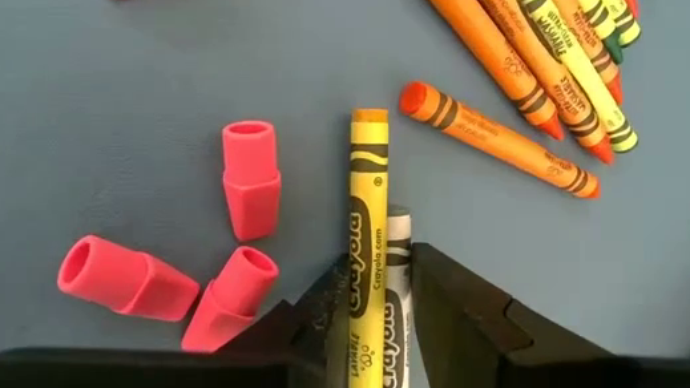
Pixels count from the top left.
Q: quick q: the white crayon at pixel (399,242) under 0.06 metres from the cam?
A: Nope
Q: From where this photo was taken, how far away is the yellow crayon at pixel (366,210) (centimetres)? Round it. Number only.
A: 10
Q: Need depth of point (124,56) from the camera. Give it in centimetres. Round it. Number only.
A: 8
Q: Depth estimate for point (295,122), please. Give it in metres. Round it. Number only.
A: 0.09
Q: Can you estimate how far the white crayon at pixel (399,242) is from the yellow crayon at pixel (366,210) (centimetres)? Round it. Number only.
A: 1
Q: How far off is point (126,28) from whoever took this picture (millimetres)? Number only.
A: 75
